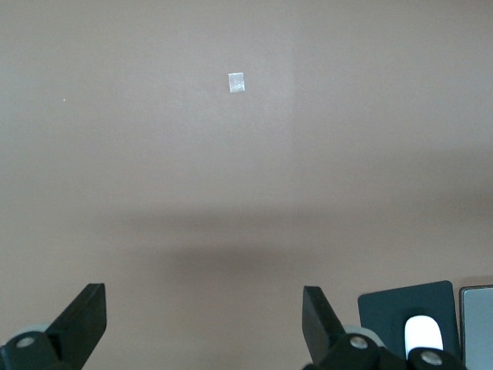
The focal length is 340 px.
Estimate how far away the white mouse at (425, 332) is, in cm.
56.3
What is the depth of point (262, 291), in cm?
56.4
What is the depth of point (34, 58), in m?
0.535
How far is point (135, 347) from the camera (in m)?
0.572
